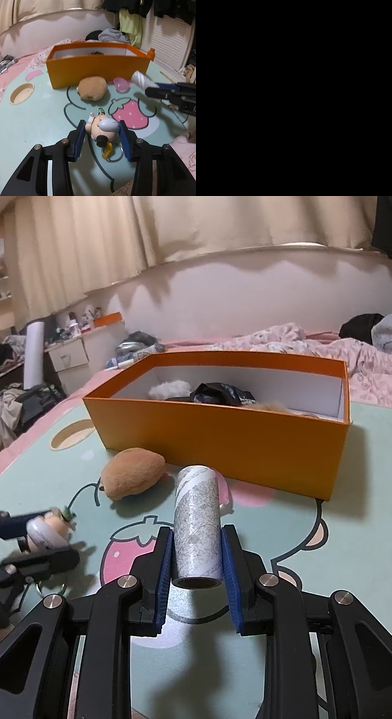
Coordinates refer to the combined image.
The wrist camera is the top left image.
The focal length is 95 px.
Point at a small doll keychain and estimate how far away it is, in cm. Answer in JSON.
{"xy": [103, 127], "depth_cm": 9.1}
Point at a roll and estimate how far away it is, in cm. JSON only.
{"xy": [141, 80], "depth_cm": 15.1}
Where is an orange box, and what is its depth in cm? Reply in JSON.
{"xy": [99, 69], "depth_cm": 18.9}
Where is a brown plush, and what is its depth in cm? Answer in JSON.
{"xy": [92, 90], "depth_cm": 15.3}
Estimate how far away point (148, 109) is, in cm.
16.8
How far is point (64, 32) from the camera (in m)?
1.03
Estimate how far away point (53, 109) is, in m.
0.15
